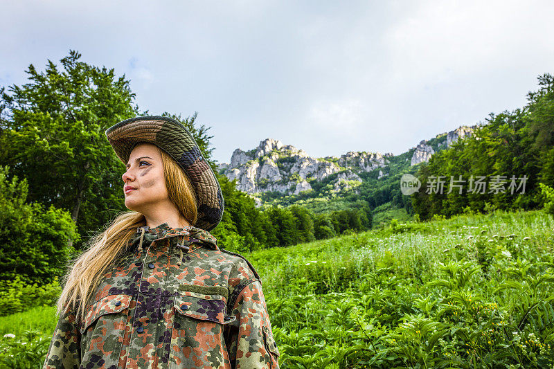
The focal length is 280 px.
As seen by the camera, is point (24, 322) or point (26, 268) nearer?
point (24, 322)

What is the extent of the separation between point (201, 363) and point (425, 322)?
188cm

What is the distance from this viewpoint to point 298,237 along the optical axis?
4828cm

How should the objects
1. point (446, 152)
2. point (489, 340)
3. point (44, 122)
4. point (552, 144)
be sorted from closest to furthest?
point (489, 340)
point (44, 122)
point (552, 144)
point (446, 152)

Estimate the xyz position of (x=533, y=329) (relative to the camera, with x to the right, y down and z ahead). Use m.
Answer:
(2.17, 1.23, 2.33)

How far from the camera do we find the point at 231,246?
13.0 metres

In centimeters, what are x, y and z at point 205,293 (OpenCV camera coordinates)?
(-31, 46, 118)

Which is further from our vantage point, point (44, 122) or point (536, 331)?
point (44, 122)

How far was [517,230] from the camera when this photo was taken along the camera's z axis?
746 cm

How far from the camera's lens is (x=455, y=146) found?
37.2 m

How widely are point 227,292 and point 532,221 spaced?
12198mm

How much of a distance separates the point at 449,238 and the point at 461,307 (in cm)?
542

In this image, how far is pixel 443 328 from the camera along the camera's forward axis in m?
2.39

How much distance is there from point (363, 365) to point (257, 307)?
182 cm

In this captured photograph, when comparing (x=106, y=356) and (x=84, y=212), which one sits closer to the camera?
(x=106, y=356)

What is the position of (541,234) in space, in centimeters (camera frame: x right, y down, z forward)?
(603, 114, 627)

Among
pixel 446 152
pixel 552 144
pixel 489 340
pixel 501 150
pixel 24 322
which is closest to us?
pixel 489 340

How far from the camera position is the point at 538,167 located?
2291 centimetres

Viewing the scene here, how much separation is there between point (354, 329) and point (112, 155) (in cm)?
1434

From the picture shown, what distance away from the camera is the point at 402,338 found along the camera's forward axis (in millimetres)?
2227

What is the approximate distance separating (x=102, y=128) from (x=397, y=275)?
1515cm

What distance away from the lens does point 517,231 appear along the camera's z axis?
714cm

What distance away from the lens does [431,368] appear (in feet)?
6.94
